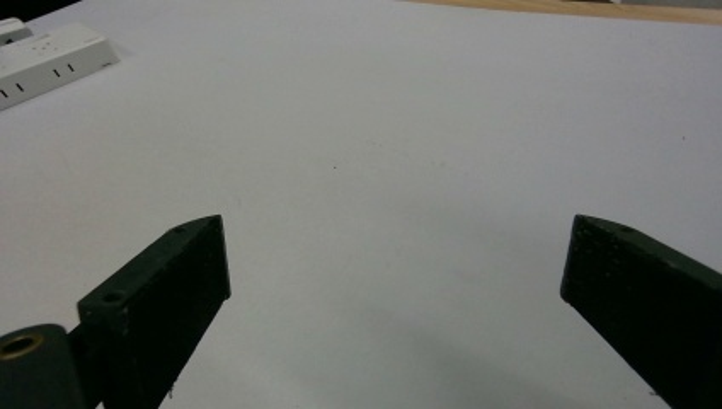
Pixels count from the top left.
camera to the power strip @ (51, 55) distance pls
(Unit: centimeters) Number only.
34
Work out how far the spot at pixel (552, 370) is from the camera's viewpoint. (Unit: centimeters) Number only.
13
Camera distance of the spot at pixel (506, 193) (centimeters)? Number only.
20
How far is the spot at pixel (239, 300) from where the picture was taken (centimeters)? Number only.
17
Can you tell if the spot at pixel (171, 302) is closer to the camera than the spot at pixel (242, 132)?
yep
